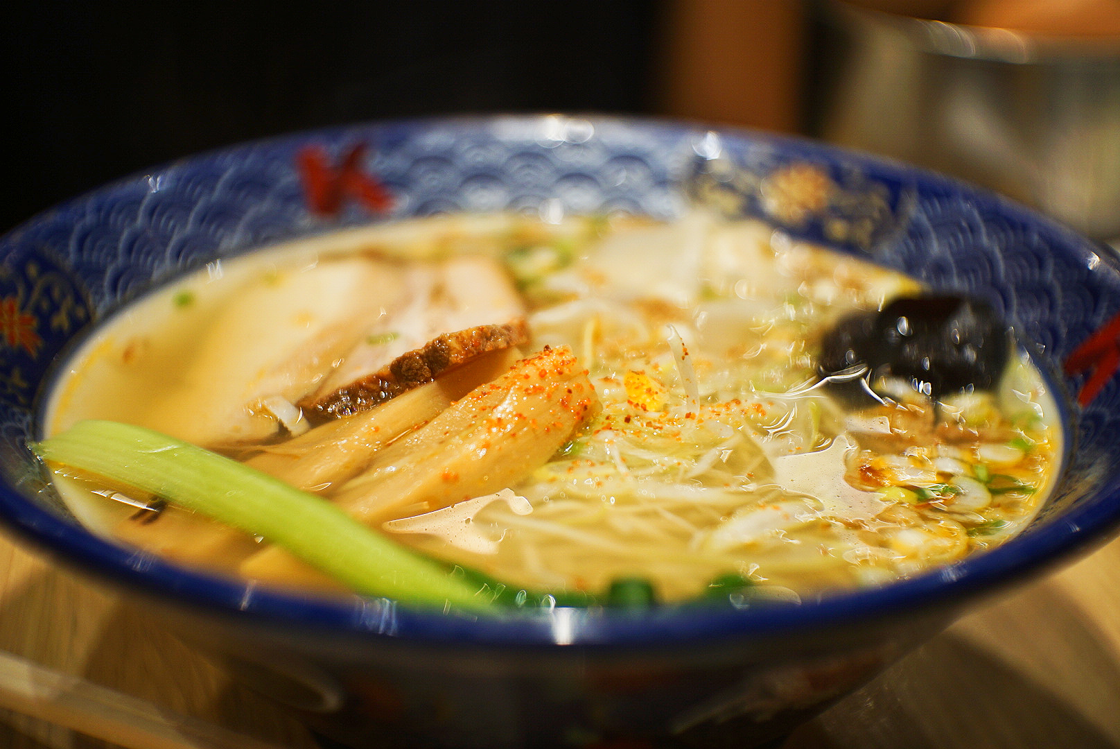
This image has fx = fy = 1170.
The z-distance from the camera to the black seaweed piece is 21.8 cm.
